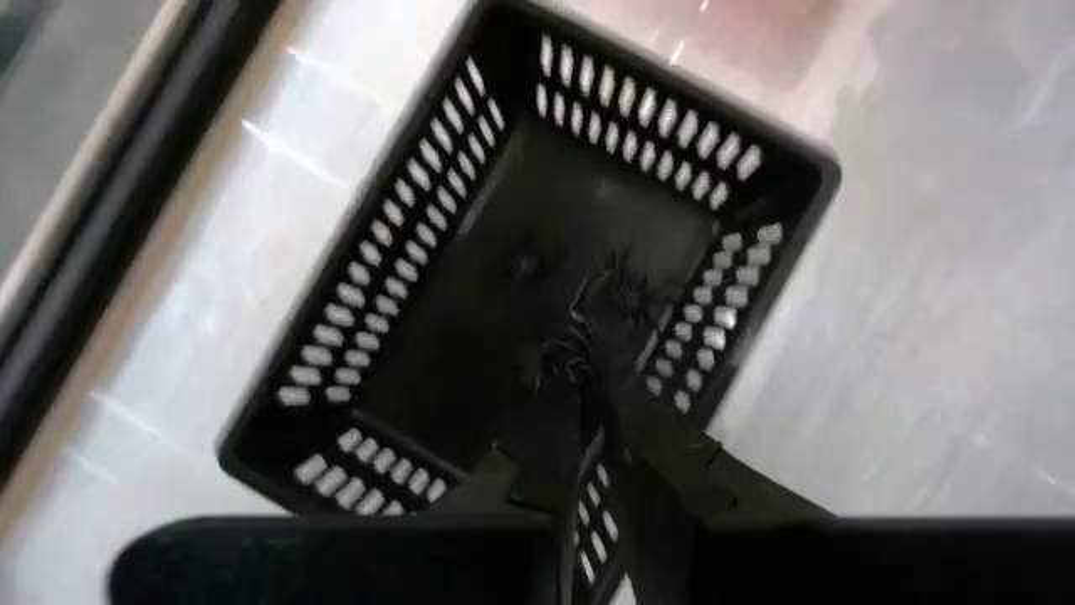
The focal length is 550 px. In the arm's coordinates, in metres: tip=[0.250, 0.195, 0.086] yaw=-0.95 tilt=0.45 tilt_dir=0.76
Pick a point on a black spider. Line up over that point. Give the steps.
Black spider: at (580, 328)
Where the gripper would land: (587, 384)
Offset right in the picture ≈ -0.003 m
Offset up in the picture ≈ 0.020 m
Picture right, in the arm's axes = (cos(yaw), sin(yaw)) = (cos(-0.95), sin(-0.95)) = (0.582, -0.813)
Picture up, in the arm's axes = (-sin(yaw), cos(yaw)) = (0.813, 0.582)
Move = offset right × picture right + offset up × picture up = -0.003 × (0.582, -0.813) + 0.020 × (0.813, 0.582) = (0.015, 0.014) m
New position = tip + move = (0.250, 0.195) + (0.015, 0.014) = (0.265, 0.209) m
Length of the move = √(0.015² + 0.014²) = 0.021 m
Lined up before the move (within 0.02 m)? 0.021 ≥ 0.02, so no
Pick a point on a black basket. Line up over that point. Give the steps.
Black basket: at (338, 360)
Where the gripper would land: (587, 384)
Offset right in the picture ≈ -0.080 m
Offset up in the picture ≈ 0.008 m
Picture right, in the arm's axes = (cos(yaw), sin(yaw)) = (cos(-0.95), sin(-0.95)) = (0.582, -0.813)
Picture up, in the arm's axes = (-sin(yaw), cos(yaw)) = (0.813, 0.582)
Move = offset right × picture right + offset up × picture up = -0.080 × (0.582, -0.813) + 0.008 × (0.813, 0.582) = (-0.040, 0.070) m
New position = tip + move = (0.250, 0.195) + (-0.040, 0.070) = (0.210, 0.265) m
Length of the move = √((-0.040)² + 0.070²) = 0.081 m
Lined up before the move (within 0.02 m)? 0.081 ≥ 0.02, so no
